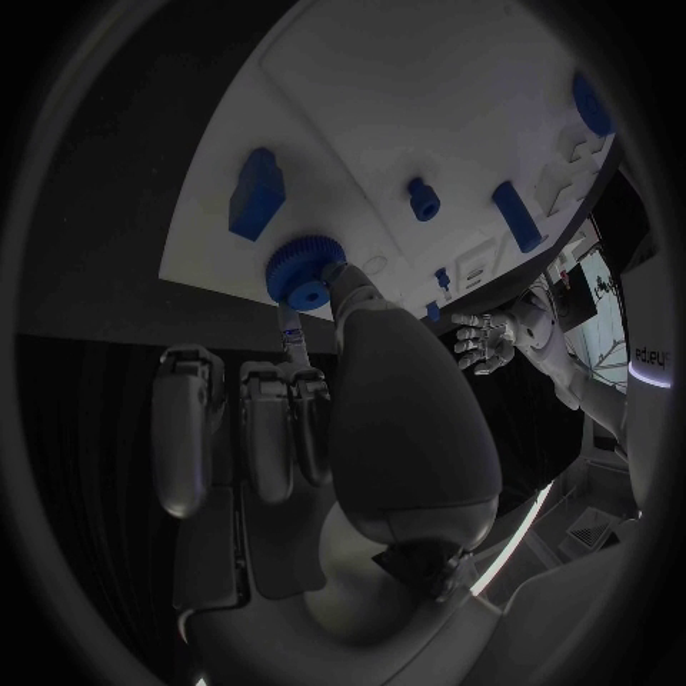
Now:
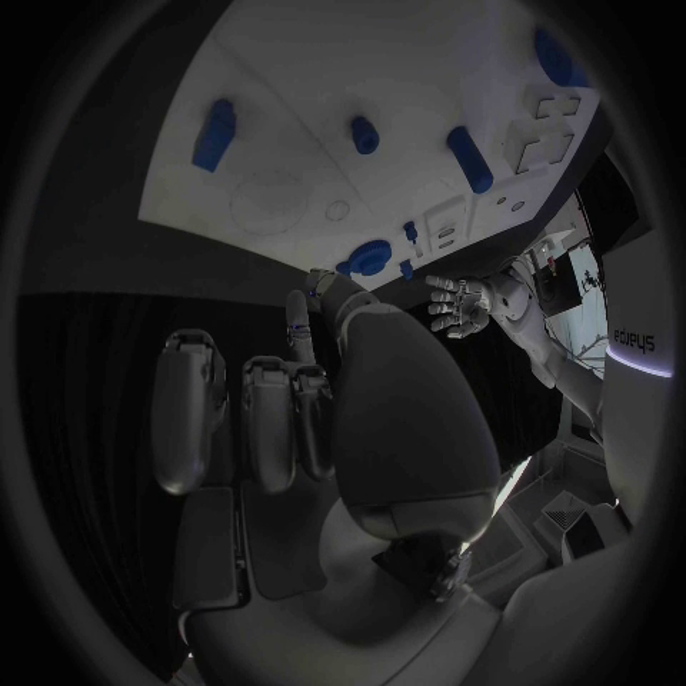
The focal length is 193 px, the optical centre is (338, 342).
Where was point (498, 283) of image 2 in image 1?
[521, 314]
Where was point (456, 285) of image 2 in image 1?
[481, 320]
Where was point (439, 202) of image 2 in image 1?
[472, 247]
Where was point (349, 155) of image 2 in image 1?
[399, 215]
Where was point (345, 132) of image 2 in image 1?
[400, 194]
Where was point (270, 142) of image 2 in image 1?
[312, 198]
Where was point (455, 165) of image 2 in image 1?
[496, 216]
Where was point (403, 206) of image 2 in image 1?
[440, 257]
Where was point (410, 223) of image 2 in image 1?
[442, 270]
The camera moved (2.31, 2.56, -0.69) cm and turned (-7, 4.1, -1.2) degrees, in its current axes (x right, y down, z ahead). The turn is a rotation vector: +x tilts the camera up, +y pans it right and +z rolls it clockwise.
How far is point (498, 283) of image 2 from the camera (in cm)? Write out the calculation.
In image 1: (521, 314)
Lens distortion: too large to triangulate
Depth ≈ 34.1 cm
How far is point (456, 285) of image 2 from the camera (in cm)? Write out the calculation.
In image 1: (481, 320)
Lens distortion: too large to triangulate
Depth ≈ 36.6 cm
